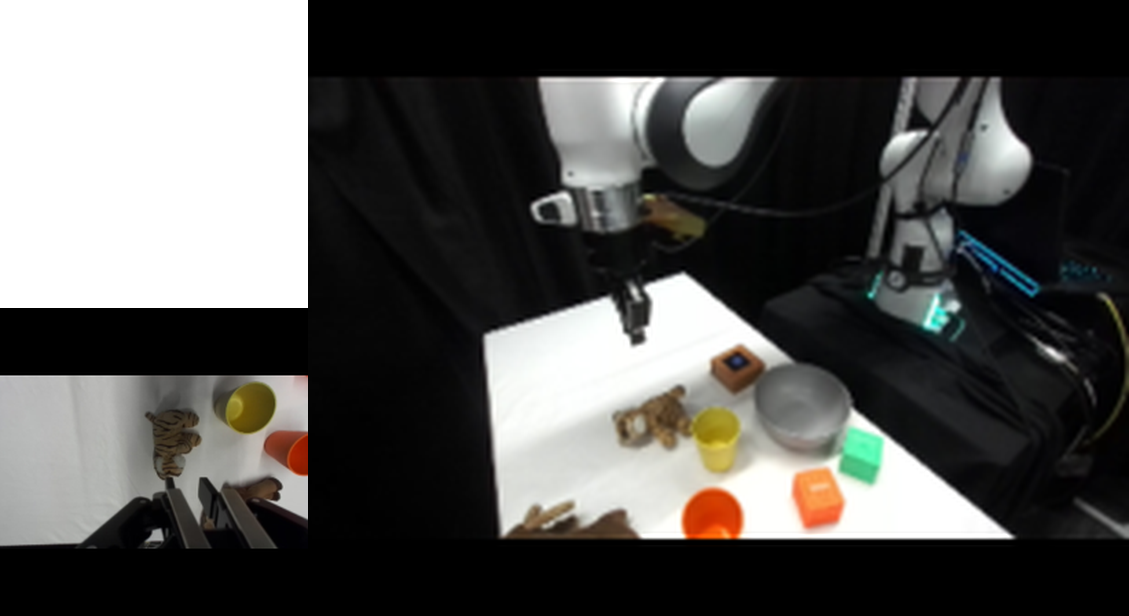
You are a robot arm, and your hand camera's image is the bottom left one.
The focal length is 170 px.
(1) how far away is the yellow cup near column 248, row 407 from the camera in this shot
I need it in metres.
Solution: Approximately 0.329 metres.
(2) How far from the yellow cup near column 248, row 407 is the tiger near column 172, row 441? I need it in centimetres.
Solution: Approximately 16.9 centimetres.
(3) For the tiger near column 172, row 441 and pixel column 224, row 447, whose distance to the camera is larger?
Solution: Pixel column 224, row 447.
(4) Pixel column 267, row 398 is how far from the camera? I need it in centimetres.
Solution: Approximately 27.7 centimetres.
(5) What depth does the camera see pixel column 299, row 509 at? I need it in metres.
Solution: Approximately 0.426 metres.
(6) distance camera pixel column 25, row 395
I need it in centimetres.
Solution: Approximately 33.0 centimetres.
